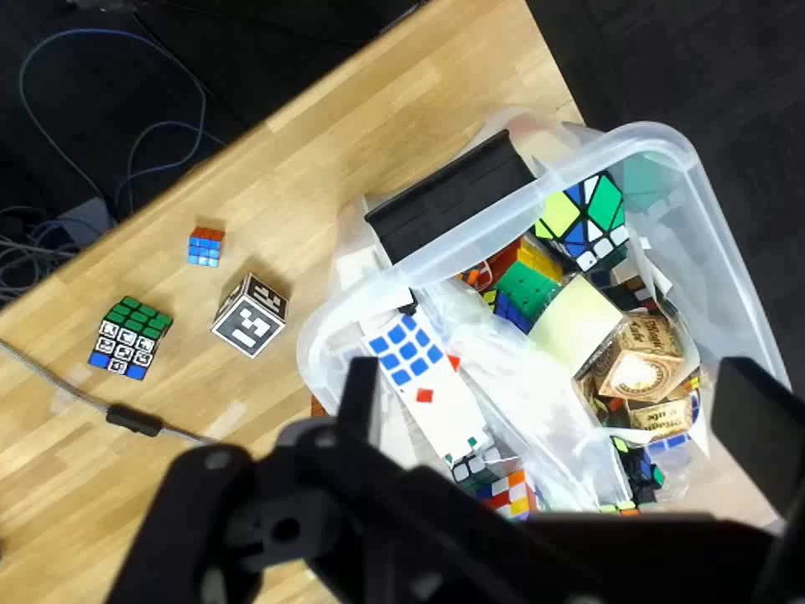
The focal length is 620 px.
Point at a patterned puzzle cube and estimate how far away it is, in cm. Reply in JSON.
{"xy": [135, 325], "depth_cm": 61.9}
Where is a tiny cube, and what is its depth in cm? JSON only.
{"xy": [205, 240], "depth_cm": 61.2}
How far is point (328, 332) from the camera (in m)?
0.41
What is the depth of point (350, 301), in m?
0.42
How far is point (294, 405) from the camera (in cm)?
75.2
